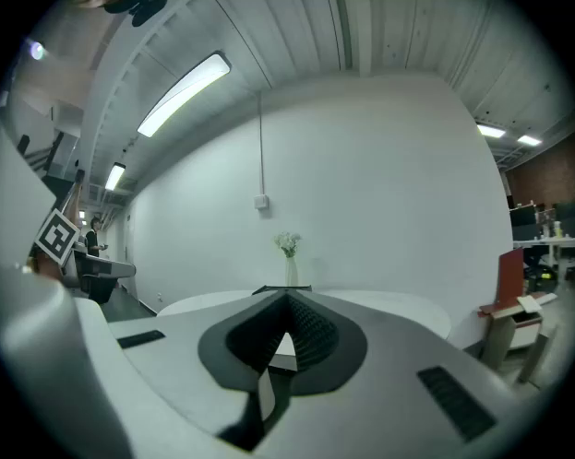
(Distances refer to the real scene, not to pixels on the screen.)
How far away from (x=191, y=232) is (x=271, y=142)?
45.11 inches

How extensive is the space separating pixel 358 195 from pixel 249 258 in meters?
0.828

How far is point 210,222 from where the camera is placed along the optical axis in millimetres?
1150

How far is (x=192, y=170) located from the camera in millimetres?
1360

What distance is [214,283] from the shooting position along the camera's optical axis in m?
1.081

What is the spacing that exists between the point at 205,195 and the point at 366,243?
1394mm

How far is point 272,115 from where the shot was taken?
1.026 metres

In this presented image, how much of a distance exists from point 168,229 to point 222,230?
1.041 meters

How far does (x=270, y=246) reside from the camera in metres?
0.921

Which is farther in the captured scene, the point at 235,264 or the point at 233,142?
the point at 233,142

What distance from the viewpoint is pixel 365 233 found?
2.388ft

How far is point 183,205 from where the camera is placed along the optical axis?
1.356 m

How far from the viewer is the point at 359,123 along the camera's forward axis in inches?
30.24

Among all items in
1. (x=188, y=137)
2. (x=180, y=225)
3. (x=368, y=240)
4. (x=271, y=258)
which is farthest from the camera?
(x=188, y=137)

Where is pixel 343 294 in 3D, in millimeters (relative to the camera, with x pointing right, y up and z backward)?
(287, -333, -651)

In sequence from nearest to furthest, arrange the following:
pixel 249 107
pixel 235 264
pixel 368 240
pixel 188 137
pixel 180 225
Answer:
1. pixel 368 240
2. pixel 235 264
3. pixel 249 107
4. pixel 180 225
5. pixel 188 137

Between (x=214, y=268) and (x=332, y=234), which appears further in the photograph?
(x=214, y=268)

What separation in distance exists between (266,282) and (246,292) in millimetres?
145

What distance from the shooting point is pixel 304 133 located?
0.906m

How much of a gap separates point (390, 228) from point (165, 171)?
283.9cm

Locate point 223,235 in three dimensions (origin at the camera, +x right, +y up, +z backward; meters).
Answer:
(-0.519, -0.050, -1.080)

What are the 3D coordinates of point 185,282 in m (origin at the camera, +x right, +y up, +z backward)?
(-1.089, -0.572, -1.245)
